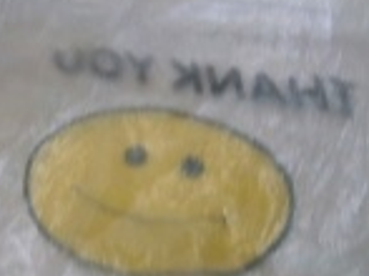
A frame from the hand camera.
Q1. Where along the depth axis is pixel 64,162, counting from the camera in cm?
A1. The scene depth at pixel 64,162 is 19.6 cm.

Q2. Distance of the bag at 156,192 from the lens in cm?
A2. Along the camera's viewing axis, the bag at 156,192 is 18.7 cm out.

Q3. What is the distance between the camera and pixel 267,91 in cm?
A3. Along the camera's viewing axis, pixel 267,91 is 21.4 cm out.

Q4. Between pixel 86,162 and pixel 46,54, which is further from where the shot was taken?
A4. When pixel 46,54 and pixel 86,162 are compared by camera distance, the farther is pixel 46,54.

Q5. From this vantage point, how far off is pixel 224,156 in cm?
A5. The camera is separated from pixel 224,156 by 19.5 cm.

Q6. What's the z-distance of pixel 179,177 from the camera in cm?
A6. Seen from the camera, pixel 179,177 lies at a depth of 19.0 cm.

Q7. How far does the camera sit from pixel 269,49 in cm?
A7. From where the picture was taken, pixel 269,49 is about 22.8 cm away.

